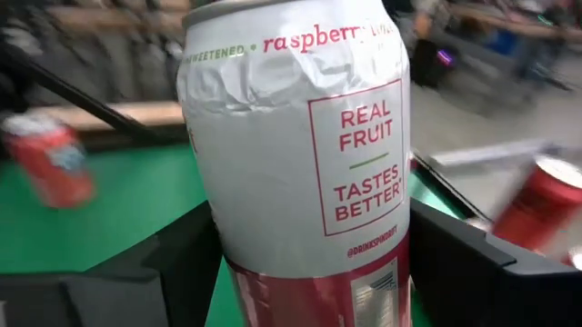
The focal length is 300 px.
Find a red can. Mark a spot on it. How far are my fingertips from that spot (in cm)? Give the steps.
Where the fingertips would meet: at (318, 212), depth ≈ 10.9 cm
Red can: at (43, 145), depth ≈ 35.6 cm
Ahead = object depth - fingertip depth = 35.6 - 10.9 = 24.7 cm
Right of the fingertips ≈ -31.1 cm
Down from the fingertips ≈ -3.8 cm
Straight-line distance = √(ahead² + right² + down²) = √(24.7² + (-31.1)² + (-3.8)²) = 39.9 cm
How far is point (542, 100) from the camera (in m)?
3.22
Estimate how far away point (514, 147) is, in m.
2.32
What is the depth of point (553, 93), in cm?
344.4
